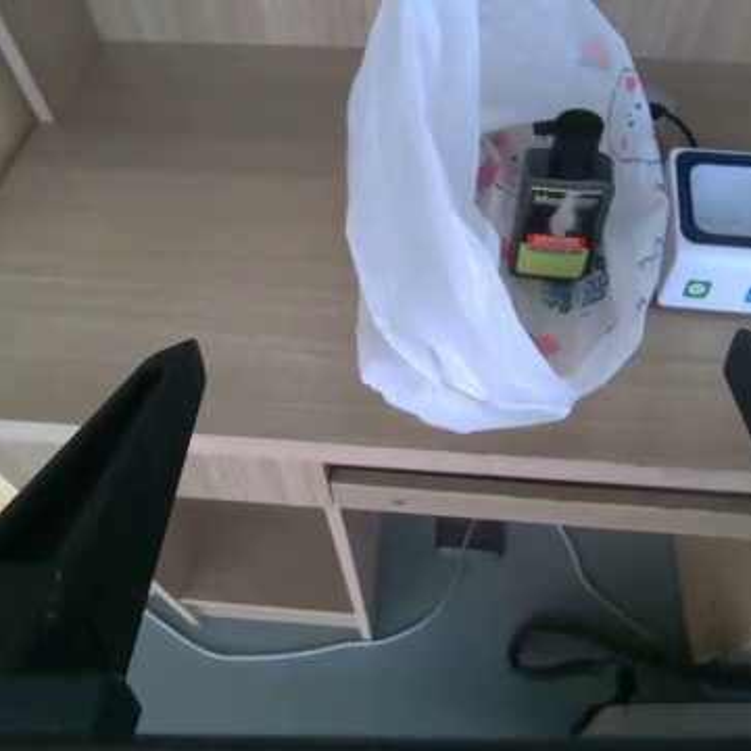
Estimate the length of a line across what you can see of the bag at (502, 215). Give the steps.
Physical size ~ 22.1 cm
Endpoints: (347, 215), (666, 215)
Size in the image = 666 - 347 = 319 px
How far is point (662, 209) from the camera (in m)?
0.48
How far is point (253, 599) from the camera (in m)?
1.00
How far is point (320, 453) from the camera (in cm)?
47.3
